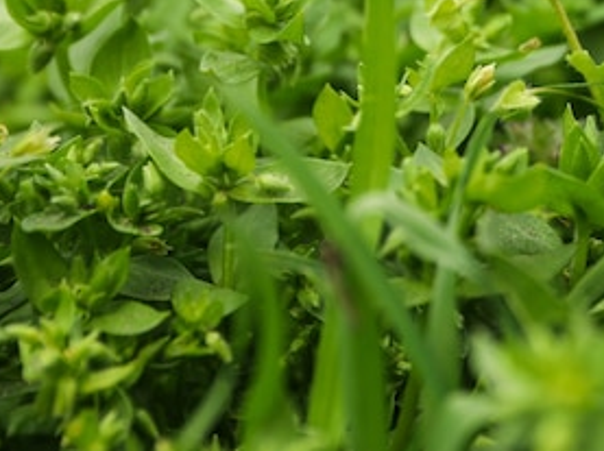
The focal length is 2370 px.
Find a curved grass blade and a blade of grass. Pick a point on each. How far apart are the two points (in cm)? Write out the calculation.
Curved grass blade: pixel (349, 247), depth ~ 30.0 cm
Blade of grass: pixel (360, 179), depth ~ 32.9 cm
Difference in the image plane ~ 0.7 cm
Depth difference = 32.9 - 30.0 = 2.9 cm
Total distance = sqrt(difference in the image plane**2 + depth difference**2) = sqrt(0.7**2 + 2.9**2) = 3.0 cm
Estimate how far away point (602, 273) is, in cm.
33.6
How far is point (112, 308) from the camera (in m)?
0.330
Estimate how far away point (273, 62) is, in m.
0.350
